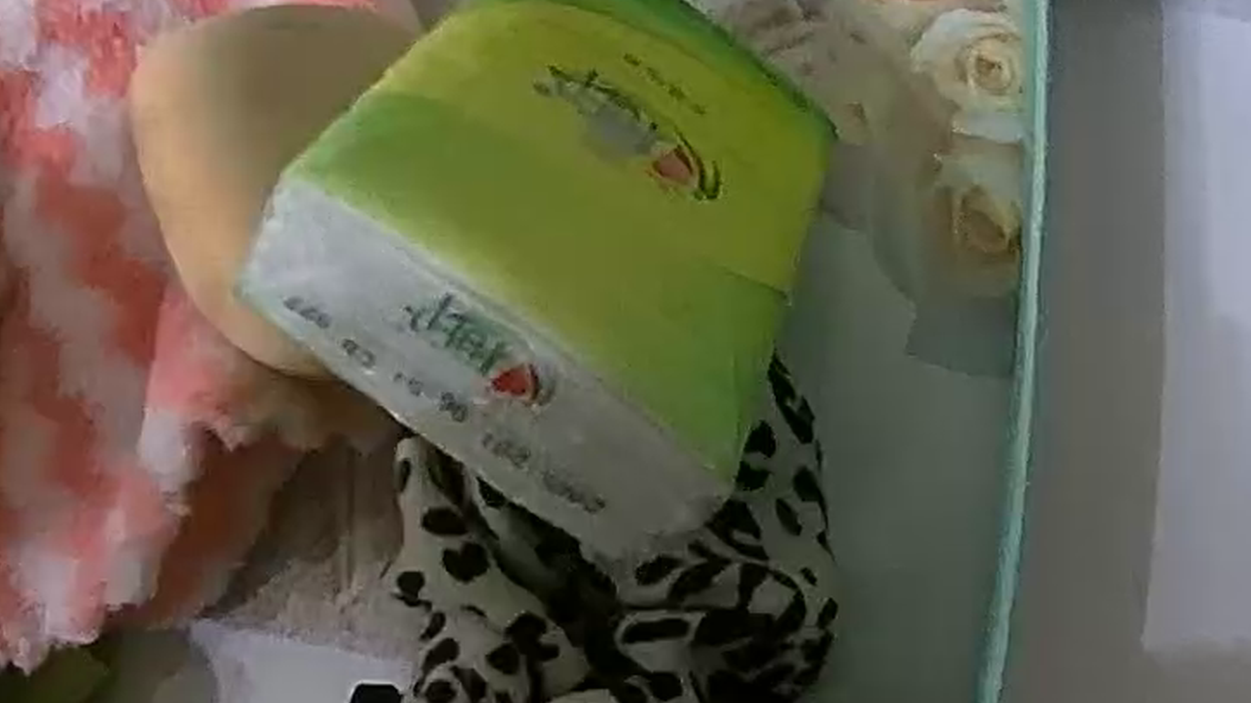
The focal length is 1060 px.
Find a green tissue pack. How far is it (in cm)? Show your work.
Location: (548, 220)
Opposite edges: (372, 88), (766, 378)
Size in pixels = √((766 - 372)² + (378 - 88)²) = 489 px
Actual size ≈ 4.5 cm
Distance from the camera = focal length × actual size / size in pixels = 1060 × 4.5 / 489 = 9.8 cm
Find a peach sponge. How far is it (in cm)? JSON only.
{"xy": [199, 135], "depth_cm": 10.8}
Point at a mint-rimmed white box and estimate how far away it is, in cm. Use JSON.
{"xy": [1032, 325], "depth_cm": 10.1}
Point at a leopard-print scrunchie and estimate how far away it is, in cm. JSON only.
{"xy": [598, 702], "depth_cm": 10.2}
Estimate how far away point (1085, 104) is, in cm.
13.2
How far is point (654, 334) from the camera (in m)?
0.091
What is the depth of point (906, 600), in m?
0.128
